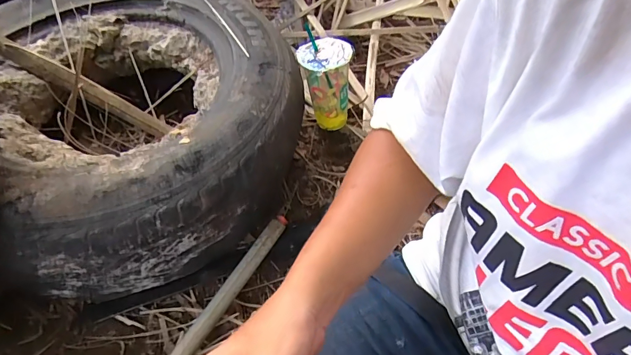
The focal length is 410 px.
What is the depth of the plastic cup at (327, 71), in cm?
73.6
